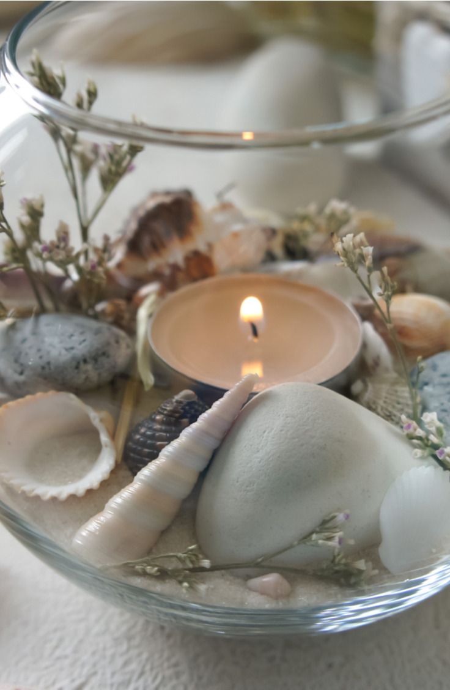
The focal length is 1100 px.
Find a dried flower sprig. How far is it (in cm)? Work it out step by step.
Pixel: (203, 564)
Opposite edges: (122, 566), (368, 564)
Apparent size = sqrt((368 - 122)^2 + (566 - 564)^2) = 246 px
Actual size: about 3.8 cm
Distance from the camera = focal length * actual size / apparent size = 1100 * 3.8 / 246 = 17.0 cm
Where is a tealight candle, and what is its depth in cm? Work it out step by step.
Pixel: (252, 333)
Opposite edges: (149, 333), (360, 333)
Apparent size = 360 - 149 = 211 px
Actual size: about 3.9 cm
Distance from the camera = focal length * actual size / apparent size = 1100 * 3.9 / 211 = 20.3 cm
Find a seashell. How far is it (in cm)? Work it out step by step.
Pixel: (159, 487)
Opposite edges: (93, 560), (256, 377)
Apparent size = sqrt((256 - 93)^2 + (560 - 377)^2) = 245 px
Actual size: about 3.8 cm
Distance from the camera = focal length * actual size / apparent size = 1100 * 3.8 / 245 = 17.1 cm
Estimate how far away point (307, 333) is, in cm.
20.7
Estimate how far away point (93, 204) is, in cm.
23.3
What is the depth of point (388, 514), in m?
0.169
